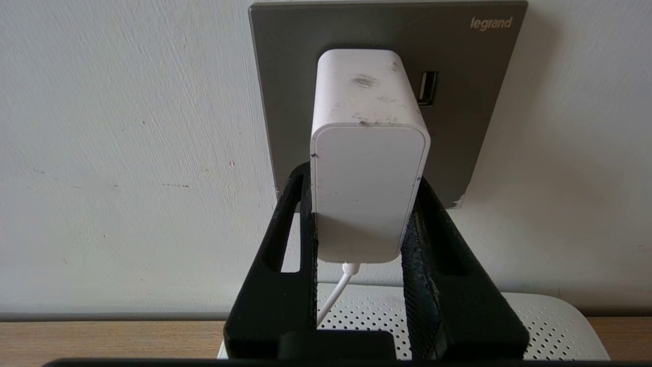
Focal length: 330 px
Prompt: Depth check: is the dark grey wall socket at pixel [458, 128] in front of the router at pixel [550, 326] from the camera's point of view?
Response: yep

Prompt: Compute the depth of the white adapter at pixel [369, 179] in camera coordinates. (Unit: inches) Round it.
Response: 4 in

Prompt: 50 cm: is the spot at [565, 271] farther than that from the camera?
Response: nope

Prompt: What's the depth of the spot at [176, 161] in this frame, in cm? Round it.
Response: 16 cm

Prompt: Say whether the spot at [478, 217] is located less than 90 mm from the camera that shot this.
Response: nope

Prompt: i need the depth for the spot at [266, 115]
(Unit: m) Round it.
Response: 0.13 m

